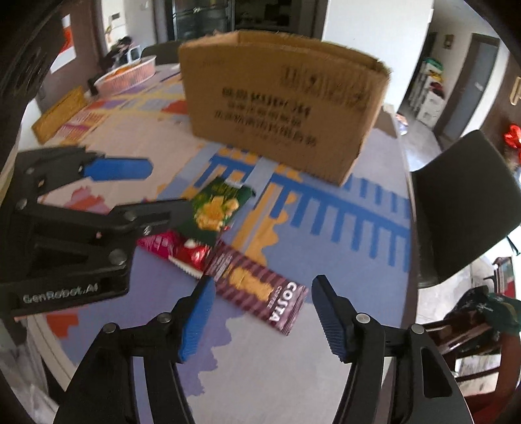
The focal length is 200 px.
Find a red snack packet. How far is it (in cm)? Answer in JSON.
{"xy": [261, 292], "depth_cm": 16.2}
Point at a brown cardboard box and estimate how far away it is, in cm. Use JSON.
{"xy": [301, 102], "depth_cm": 16.5}
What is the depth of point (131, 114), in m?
0.340
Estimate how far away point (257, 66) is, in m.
0.148
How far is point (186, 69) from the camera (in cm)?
17.4
